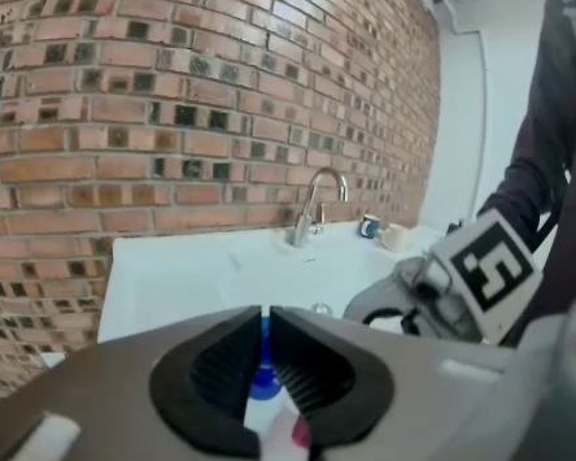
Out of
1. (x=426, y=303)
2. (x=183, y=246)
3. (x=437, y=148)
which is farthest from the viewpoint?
(x=437, y=148)

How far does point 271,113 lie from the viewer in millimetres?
473

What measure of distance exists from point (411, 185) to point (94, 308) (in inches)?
65.73

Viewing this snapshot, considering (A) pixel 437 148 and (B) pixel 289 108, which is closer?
(B) pixel 289 108

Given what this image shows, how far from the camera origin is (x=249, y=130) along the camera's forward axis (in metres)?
0.457

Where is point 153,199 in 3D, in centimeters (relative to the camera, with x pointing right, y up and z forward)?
(-30.8, 6.9, 38.4)

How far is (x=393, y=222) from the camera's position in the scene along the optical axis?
1.194m

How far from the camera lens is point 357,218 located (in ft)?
2.975

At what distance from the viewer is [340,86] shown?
0.572 m

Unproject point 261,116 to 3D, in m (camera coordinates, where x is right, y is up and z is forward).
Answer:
(-0.065, 0.301, 0.460)

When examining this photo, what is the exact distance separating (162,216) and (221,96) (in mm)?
322

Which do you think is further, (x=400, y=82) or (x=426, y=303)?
(x=400, y=82)

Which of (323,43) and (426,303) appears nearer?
(426,303)

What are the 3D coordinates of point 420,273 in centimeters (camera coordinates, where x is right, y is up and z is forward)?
(10.7, -3.5, 14.4)

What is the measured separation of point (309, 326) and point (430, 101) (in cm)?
165.8

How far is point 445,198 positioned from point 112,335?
1868mm

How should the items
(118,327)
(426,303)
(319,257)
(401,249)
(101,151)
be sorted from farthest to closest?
(401,249)
(319,257)
(101,151)
(118,327)
(426,303)

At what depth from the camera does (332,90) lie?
56.1cm

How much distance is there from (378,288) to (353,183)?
0.696m

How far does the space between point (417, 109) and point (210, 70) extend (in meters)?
1.197

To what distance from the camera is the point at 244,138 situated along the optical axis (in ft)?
1.503

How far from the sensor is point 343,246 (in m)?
0.725

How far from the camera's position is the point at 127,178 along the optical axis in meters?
0.332
